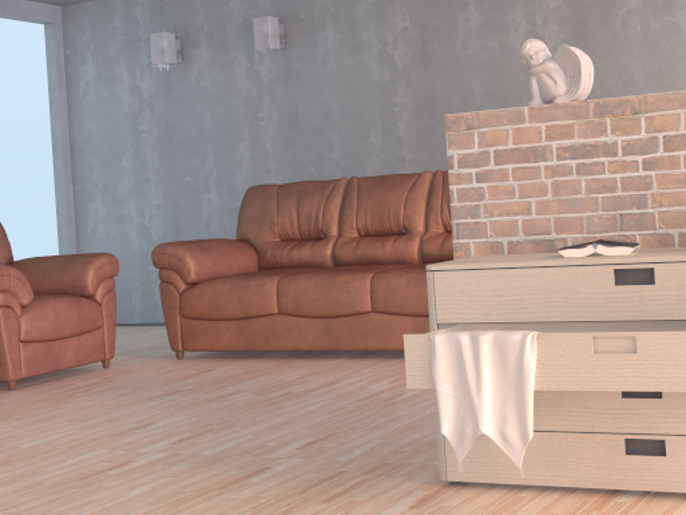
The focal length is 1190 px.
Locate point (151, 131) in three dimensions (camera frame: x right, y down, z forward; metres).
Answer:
(-1.41, -0.93, 8.82)

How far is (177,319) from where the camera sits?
6640 millimetres

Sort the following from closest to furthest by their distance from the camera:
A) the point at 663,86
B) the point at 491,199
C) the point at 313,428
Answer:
the point at 491,199
the point at 313,428
the point at 663,86

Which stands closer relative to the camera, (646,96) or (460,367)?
(460,367)

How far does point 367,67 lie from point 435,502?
5.15m

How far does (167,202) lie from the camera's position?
879 cm

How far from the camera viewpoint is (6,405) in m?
5.41

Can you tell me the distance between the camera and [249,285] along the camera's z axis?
20.9 feet

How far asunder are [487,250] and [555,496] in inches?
34.1

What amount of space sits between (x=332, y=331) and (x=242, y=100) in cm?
278

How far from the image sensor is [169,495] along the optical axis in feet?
11.3

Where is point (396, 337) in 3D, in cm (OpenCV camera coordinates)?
(27, 40, 598)

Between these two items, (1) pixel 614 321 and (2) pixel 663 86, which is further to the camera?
(2) pixel 663 86

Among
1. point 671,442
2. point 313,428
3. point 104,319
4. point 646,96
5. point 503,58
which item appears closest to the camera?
point 671,442

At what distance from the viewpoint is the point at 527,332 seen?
2.90 m

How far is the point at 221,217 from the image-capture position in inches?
337

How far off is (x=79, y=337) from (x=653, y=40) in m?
3.71

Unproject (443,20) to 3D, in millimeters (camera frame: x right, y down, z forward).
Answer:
(651, -1537, 7620)

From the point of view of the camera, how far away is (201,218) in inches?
341

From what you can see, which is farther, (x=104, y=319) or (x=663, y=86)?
(x=663, y=86)

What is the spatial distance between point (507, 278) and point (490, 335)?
0.25 metres

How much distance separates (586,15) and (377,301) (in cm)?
244

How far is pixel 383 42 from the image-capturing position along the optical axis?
7.84m
